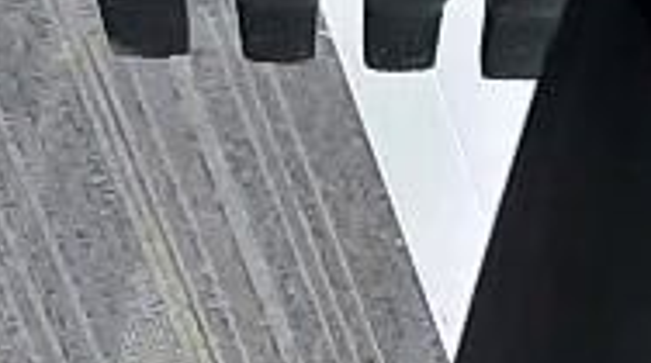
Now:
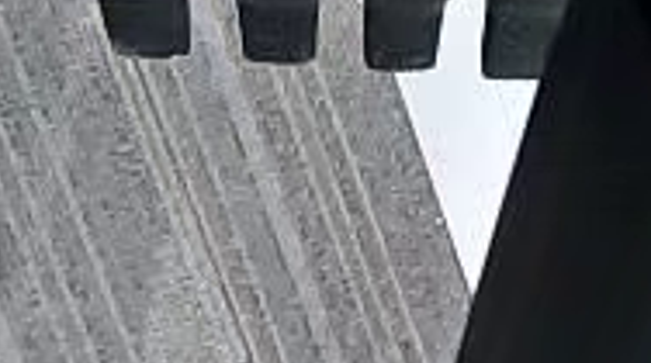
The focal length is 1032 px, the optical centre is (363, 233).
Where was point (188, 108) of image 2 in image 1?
[158, 140]
